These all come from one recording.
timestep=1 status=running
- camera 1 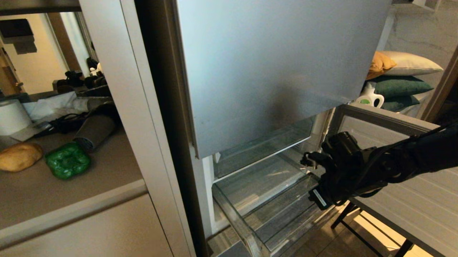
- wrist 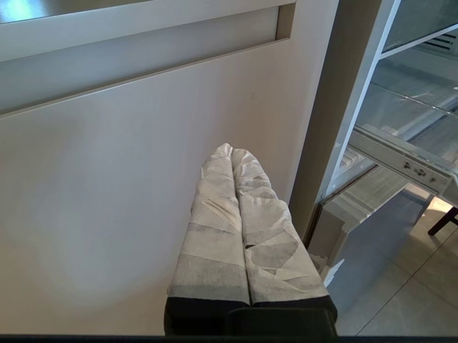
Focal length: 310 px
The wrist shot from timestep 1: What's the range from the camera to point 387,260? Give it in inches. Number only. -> 42.1
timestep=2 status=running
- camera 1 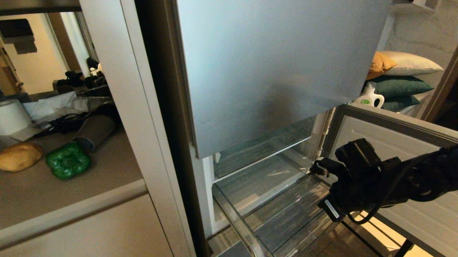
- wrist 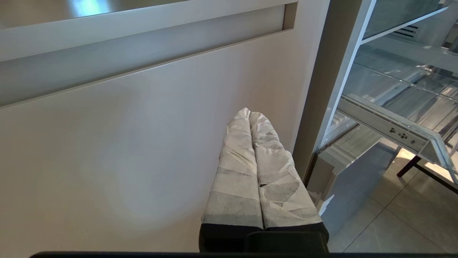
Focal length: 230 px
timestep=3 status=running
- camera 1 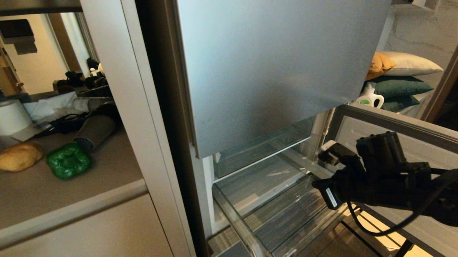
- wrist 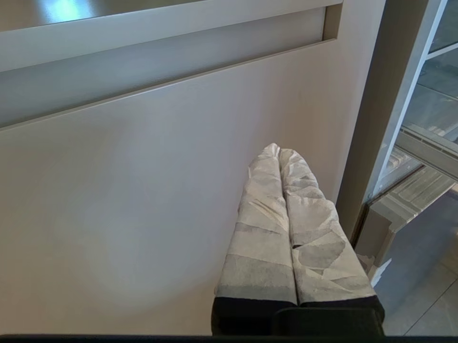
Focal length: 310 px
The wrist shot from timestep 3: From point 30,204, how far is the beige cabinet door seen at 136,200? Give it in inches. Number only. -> 2.9
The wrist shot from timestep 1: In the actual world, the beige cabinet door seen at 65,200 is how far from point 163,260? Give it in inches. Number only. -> 6.4
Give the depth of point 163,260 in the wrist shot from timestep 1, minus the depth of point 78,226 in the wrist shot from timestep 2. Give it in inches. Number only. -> 4.1
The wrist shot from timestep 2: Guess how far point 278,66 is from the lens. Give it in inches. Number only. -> 12.4
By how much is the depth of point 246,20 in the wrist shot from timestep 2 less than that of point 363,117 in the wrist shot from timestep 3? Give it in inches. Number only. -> 6.6
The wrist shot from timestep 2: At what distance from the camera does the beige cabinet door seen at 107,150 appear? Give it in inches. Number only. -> 9.1
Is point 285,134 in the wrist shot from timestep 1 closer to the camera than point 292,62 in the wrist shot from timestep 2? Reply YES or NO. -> NO
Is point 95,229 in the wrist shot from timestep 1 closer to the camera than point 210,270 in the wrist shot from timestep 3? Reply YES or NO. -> YES
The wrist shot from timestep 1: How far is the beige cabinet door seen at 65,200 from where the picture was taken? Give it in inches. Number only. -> 9.2
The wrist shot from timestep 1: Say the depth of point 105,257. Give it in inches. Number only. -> 11.7
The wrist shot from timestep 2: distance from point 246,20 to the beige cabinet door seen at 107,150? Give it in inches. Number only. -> 7.8
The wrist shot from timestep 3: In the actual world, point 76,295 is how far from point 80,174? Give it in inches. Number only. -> 5.0
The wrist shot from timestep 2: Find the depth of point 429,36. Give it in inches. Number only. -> 26.6
